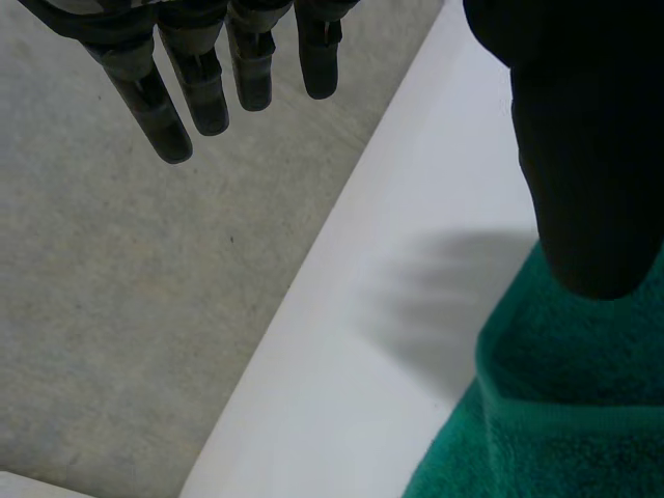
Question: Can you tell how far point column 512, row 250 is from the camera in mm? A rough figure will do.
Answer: Estimated at 292 millimeters.

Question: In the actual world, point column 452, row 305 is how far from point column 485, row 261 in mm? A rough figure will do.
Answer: I'd say 41 millimeters.

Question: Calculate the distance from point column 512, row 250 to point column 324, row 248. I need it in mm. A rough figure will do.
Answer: It's about 271 millimeters.

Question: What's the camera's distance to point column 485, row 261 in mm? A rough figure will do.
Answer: It's roughly 306 millimeters from the lens.

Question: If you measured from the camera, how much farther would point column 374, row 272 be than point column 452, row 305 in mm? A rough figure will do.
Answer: Depth difference is 99 millimeters.

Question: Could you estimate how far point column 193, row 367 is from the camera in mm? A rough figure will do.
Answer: 532 millimeters or so.

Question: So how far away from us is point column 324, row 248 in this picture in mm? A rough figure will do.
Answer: Approximately 524 millimeters.

